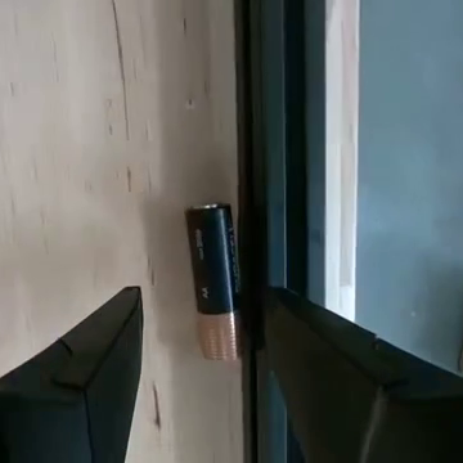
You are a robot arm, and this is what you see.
Question: Rotate this image 180 degrees: would the black rail at (252, 169) then appear higher than the battery at (215, 279)?
Answer: No.

Question: Cropping away the upper part of the picture bit by bit, which of the black rail at (252, 169) or the battery at (215, 279) is the last to remain?
Answer: The battery.

